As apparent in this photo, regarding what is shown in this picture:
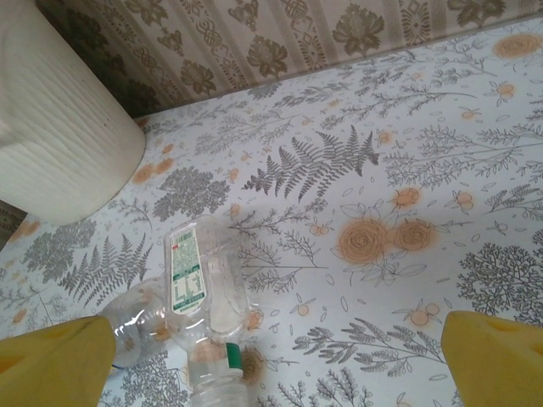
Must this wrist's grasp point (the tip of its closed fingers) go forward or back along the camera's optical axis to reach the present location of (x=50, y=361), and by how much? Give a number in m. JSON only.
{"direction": "back", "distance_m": 0.024}

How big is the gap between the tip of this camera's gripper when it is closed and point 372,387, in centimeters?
17.0

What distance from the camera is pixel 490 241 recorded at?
243 millimetres

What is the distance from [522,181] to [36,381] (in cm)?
31.4

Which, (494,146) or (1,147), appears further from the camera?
(1,147)

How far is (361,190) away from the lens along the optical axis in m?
0.32

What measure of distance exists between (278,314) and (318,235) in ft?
0.26

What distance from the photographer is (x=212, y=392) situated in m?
0.22

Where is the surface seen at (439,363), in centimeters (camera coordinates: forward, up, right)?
(21.4, -10.5, 10.8)

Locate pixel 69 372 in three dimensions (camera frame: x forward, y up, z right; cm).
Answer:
(7.5, -3.9, -4.7)

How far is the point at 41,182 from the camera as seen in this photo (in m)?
0.44

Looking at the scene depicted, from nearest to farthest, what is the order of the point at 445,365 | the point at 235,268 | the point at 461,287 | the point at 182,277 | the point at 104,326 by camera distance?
1. the point at 104,326
2. the point at 445,365
3. the point at 461,287
4. the point at 182,277
5. the point at 235,268

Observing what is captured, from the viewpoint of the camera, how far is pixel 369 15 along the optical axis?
42.3 cm

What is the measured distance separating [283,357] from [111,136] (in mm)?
403

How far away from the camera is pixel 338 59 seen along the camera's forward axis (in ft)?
1.59

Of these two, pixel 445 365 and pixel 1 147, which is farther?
pixel 1 147

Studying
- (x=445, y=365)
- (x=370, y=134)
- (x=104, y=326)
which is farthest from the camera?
(x=370, y=134)

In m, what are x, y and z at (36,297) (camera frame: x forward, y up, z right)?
(0.448, -0.129, -0.326)

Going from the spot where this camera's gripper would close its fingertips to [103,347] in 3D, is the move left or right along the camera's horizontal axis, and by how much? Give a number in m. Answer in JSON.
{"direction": "left", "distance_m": 0.047}

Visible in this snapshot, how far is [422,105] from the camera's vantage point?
34.7cm

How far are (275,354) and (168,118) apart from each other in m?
0.46

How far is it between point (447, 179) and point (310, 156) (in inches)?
5.69

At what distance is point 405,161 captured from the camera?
0.32 m

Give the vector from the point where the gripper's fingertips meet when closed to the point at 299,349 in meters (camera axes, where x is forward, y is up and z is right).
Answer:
(0.164, -0.079, 0.019)

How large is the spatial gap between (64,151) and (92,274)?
16.6 centimetres

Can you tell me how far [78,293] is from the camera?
41.3 cm

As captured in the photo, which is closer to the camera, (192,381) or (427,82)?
(192,381)
